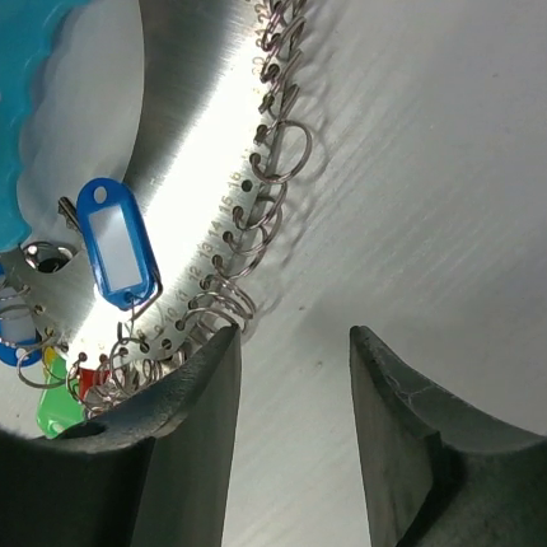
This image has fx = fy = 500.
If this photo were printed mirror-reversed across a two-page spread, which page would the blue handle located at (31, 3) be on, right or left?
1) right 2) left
1) right

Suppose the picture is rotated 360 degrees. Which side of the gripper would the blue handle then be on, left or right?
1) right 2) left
2) left

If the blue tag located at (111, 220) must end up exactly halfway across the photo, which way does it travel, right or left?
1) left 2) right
2) right

